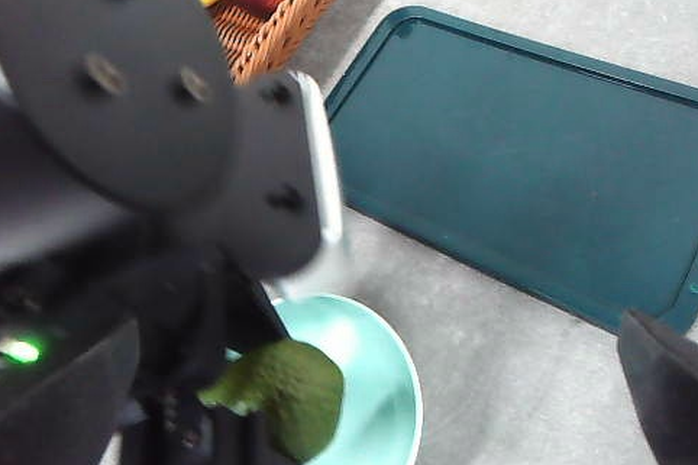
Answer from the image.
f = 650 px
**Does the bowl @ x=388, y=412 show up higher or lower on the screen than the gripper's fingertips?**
lower

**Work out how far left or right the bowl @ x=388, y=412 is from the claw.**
right 0.5 cm

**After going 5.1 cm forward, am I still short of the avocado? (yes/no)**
yes

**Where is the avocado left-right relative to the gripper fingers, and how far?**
left 3.4 cm

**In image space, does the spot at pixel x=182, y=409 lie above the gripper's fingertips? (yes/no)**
no

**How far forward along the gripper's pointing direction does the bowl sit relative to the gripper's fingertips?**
approximately 16.9 cm

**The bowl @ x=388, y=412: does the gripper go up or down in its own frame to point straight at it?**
down

